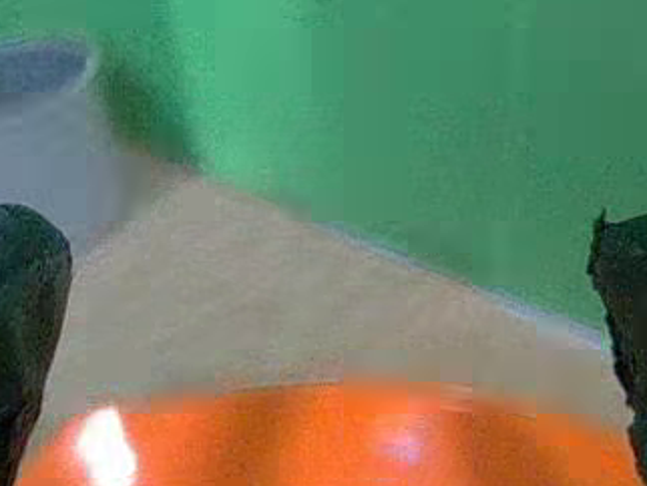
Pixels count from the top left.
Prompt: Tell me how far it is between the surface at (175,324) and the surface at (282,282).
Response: 4.6 centimeters.

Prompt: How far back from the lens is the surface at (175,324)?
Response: 32.3 centimeters.

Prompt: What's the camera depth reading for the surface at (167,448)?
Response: 22.3 centimeters.

